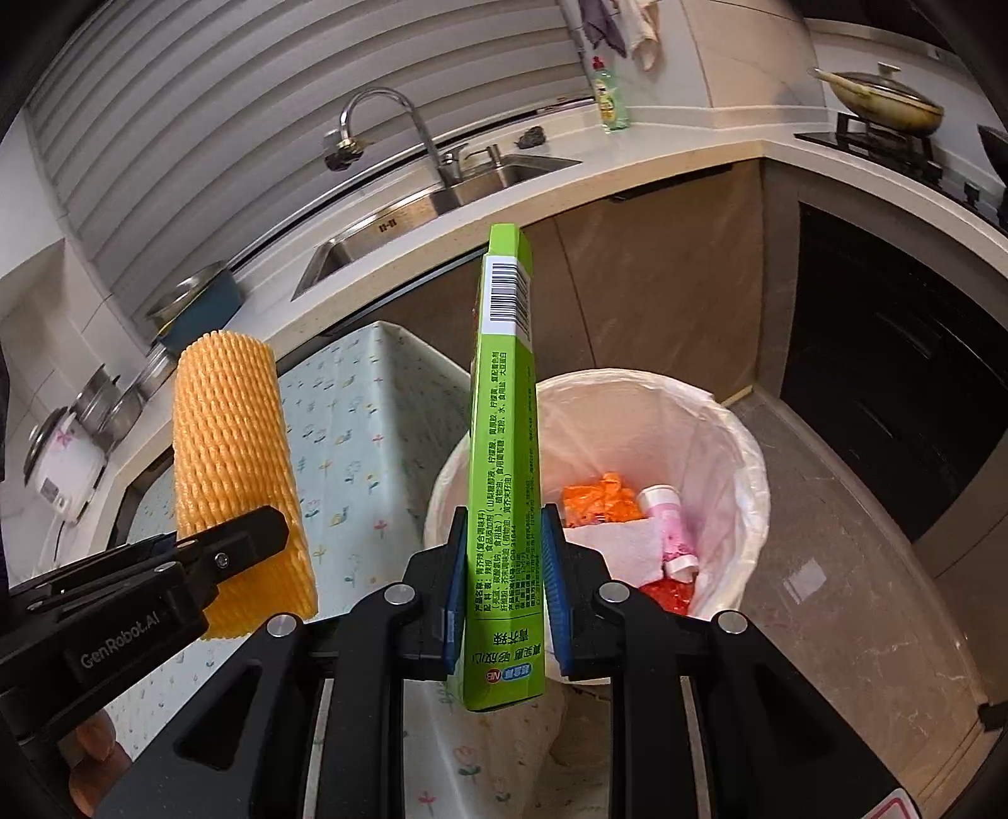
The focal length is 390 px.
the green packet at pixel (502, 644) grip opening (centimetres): 2.0
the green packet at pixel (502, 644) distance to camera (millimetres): 92
